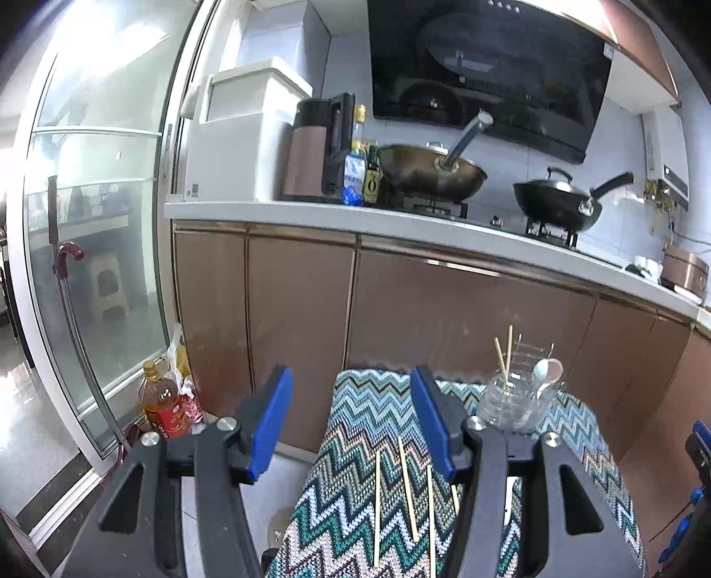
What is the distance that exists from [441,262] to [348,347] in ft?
0.92

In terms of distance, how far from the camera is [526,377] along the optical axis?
0.40 metres

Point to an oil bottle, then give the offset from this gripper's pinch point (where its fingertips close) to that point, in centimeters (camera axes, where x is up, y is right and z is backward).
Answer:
[162, 403], offset (-29.7, -60.5, -54.3)

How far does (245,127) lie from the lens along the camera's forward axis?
50.3 centimetres

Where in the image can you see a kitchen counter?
(400, 222)

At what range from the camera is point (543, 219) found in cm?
65.2

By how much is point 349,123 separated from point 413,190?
0.960ft

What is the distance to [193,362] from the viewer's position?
78.1cm

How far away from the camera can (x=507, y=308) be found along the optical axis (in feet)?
1.64

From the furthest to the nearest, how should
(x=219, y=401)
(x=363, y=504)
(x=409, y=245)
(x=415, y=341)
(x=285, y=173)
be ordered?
(x=219, y=401) > (x=285, y=173) > (x=415, y=341) > (x=409, y=245) > (x=363, y=504)

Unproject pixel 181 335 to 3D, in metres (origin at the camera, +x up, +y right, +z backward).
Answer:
(-0.117, -0.558, -0.768)

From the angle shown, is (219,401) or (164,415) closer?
(164,415)

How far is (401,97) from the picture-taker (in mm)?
794

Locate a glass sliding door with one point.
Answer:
[89,222]

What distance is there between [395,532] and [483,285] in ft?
1.50

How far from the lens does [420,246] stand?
50.5cm

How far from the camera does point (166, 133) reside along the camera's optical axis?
63.6 cm

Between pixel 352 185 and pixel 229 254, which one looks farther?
pixel 352 185

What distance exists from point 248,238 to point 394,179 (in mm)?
420

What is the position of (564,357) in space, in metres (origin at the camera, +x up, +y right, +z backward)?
(-0.140, 0.510, -0.499)
